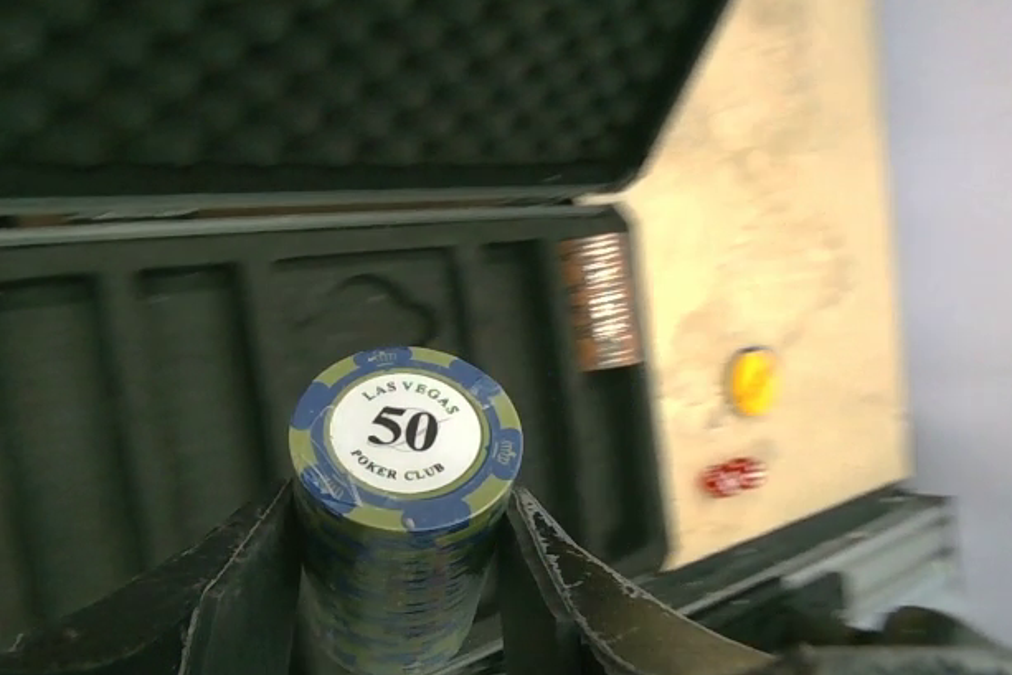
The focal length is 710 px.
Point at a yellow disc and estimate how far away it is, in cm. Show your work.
Location: (751, 368)
Edge pixels: (751, 349), (751, 416)
Size in the image = 416 − 349 = 67 px
Actual size ≈ 5.0 cm
Distance = focal length × actual size ÷ size in the image = 710 × 5.0 ÷ 67 = 53.0 cm
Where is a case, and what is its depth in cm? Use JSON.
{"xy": [271, 165], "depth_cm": 28.6}
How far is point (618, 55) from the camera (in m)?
0.34
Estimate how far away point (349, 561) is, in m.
0.12
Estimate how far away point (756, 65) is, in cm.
54.7
